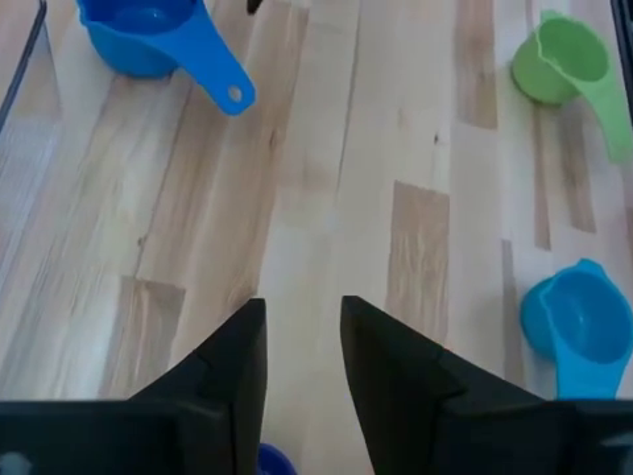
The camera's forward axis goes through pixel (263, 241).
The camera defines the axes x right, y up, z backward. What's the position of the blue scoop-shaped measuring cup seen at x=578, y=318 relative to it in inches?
(9.0, -2.2, -12.1)
